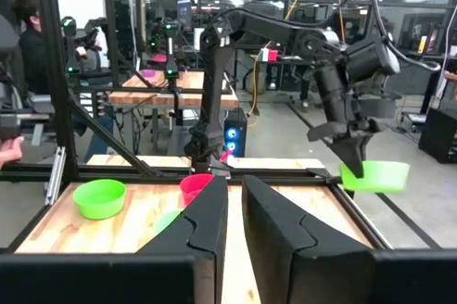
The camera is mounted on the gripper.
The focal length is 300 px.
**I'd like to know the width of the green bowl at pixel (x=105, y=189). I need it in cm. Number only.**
11.3

